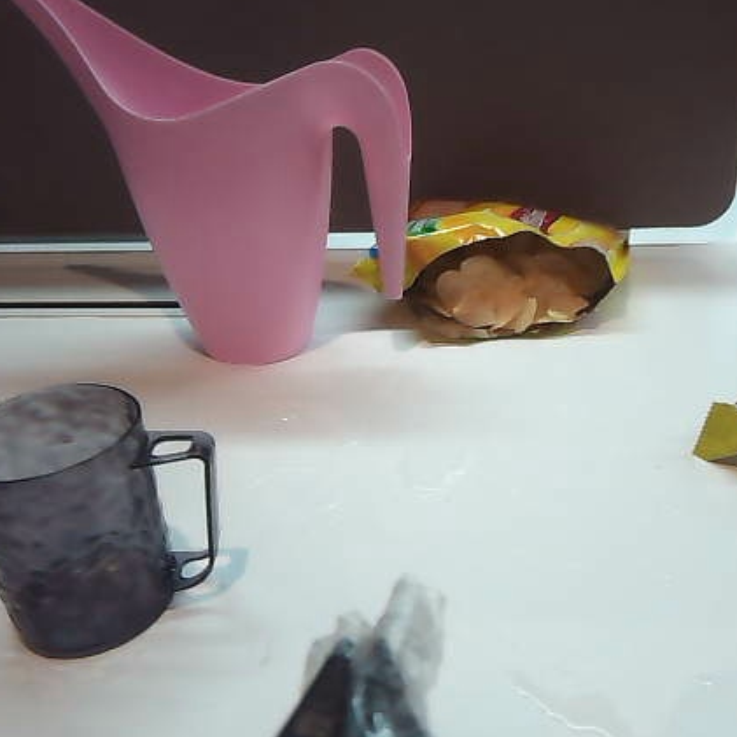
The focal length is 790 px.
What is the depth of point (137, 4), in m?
0.687
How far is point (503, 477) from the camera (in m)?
0.457
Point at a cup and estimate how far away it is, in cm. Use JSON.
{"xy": [51, 475], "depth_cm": 31.0}
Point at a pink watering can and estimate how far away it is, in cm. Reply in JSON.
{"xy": [226, 160], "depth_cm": 49.8}
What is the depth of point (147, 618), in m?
0.362
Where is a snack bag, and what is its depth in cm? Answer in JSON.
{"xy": [494, 268], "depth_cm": 63.7}
